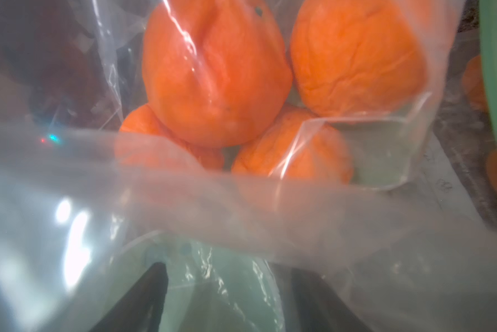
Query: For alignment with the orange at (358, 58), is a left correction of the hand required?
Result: No.
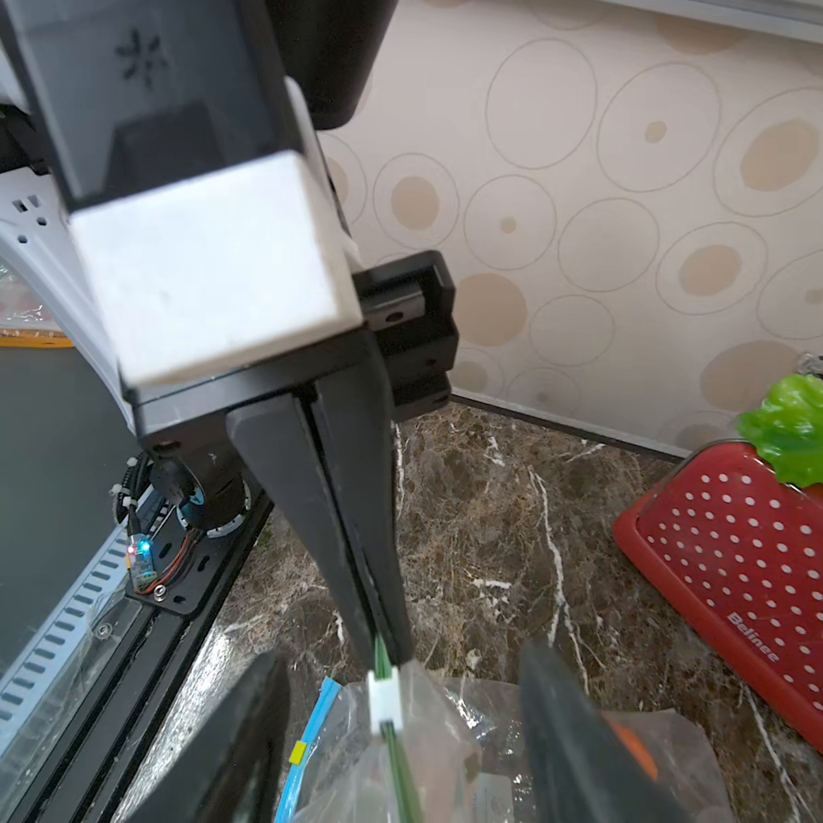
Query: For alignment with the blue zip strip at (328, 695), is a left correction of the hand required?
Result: Yes.
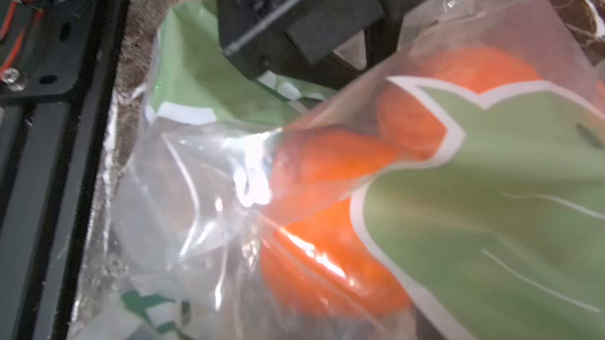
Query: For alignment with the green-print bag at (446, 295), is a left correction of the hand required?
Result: No.
